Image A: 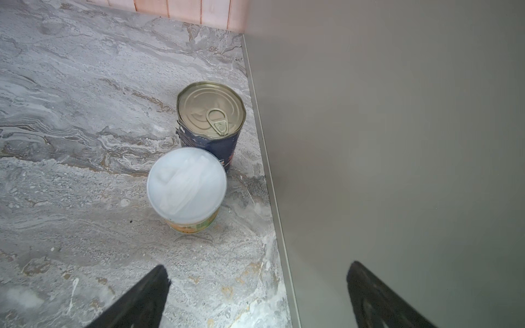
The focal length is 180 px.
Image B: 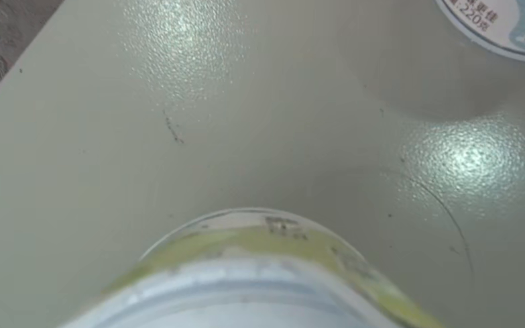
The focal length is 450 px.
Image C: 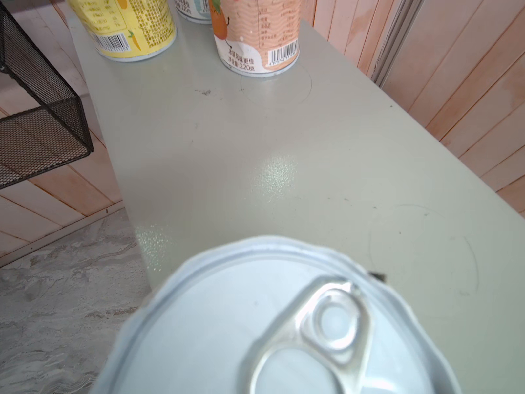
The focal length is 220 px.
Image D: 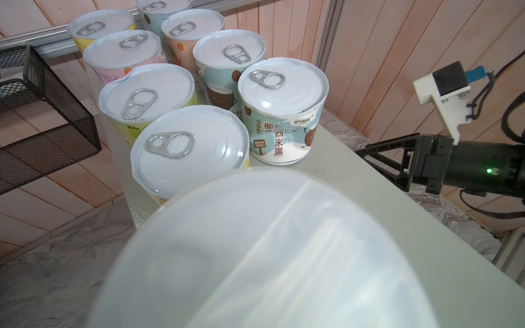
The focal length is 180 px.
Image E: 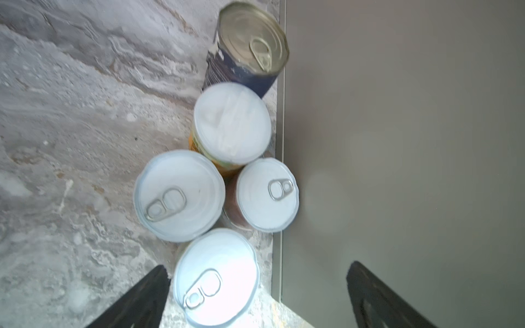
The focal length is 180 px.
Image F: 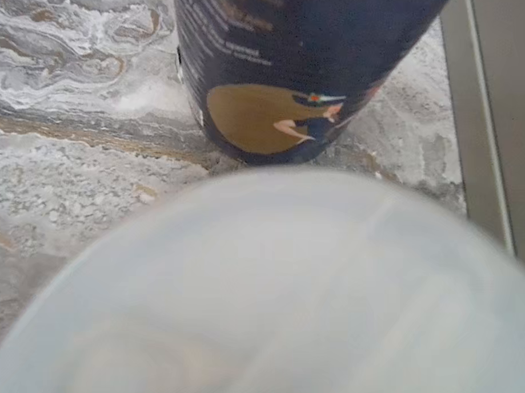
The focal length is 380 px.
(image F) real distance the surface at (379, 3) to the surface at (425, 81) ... 13 centimeters
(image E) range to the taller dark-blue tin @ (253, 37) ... 18 centimeters
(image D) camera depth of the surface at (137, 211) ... 16 centimeters
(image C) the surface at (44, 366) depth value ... 40 centimeters
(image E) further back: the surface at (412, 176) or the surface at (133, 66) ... The surface at (133, 66)
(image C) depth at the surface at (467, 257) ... 12 centimeters
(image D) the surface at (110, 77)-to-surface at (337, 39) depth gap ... 48 centimeters
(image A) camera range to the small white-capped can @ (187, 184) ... 18 centimeters
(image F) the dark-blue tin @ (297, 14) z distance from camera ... 7 centimeters
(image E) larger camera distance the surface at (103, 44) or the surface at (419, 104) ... The surface at (103, 44)
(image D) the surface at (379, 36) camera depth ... 56 centimeters
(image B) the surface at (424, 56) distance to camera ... 17 centimeters
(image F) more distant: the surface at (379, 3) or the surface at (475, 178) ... The surface at (475, 178)
